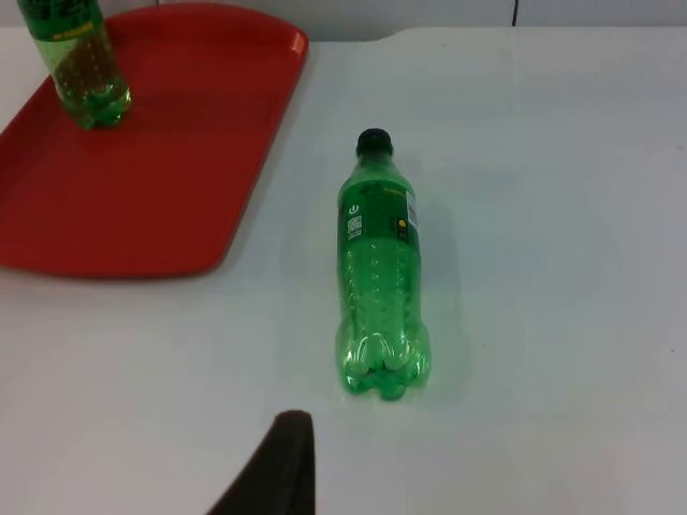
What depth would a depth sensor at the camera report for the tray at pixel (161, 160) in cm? 60.8
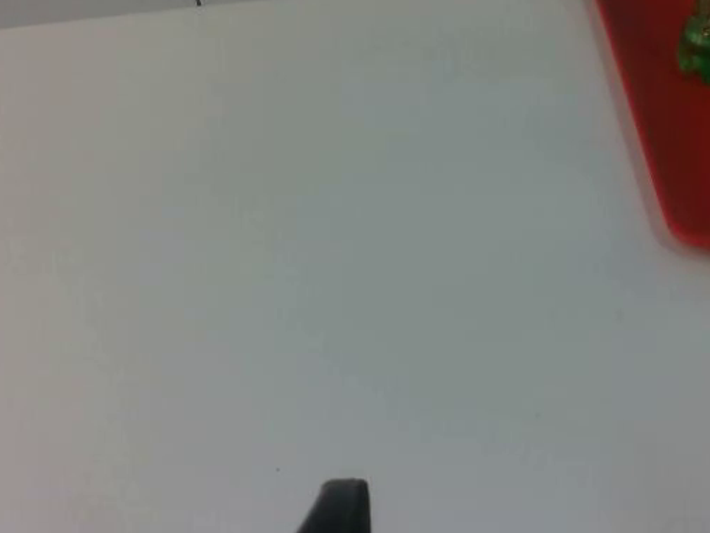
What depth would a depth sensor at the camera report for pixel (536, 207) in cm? 55.4
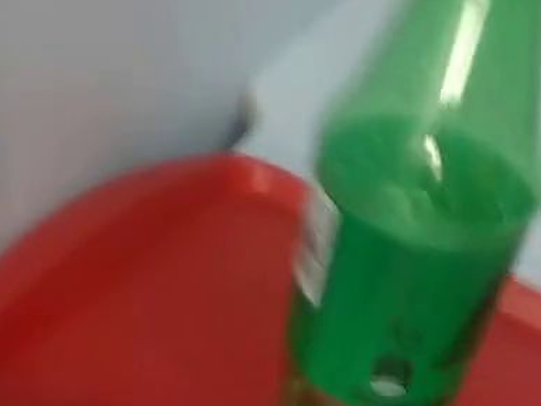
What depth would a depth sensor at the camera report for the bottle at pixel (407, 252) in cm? 20.9
